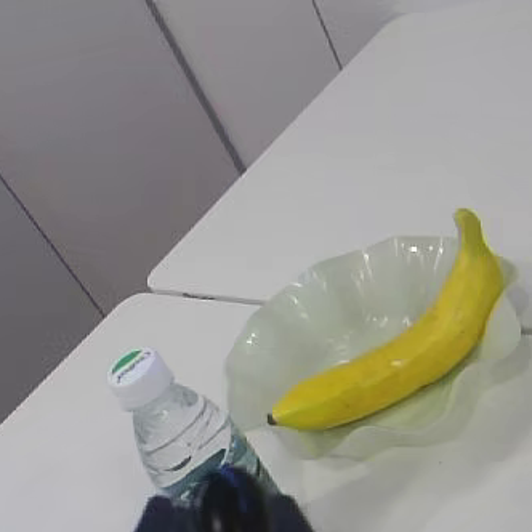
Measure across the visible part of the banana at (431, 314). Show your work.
True size ≈ 16.4 cm
Edges: (325, 428), (491, 252)
Size in the image = √((491 − 325)² + (428 − 252)²) = 242 px
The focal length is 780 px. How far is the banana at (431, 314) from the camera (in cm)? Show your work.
Depth = focal length × true size / size in the image = 780 × 16.4 / 242 = 52.9 cm
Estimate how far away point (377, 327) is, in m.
0.631
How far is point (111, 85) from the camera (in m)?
1.458
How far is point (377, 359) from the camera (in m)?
0.556
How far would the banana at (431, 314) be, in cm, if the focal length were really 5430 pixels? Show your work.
Depth = focal length × true size / size in the image = 5430 × 16.4 / 242 = 368.0 cm
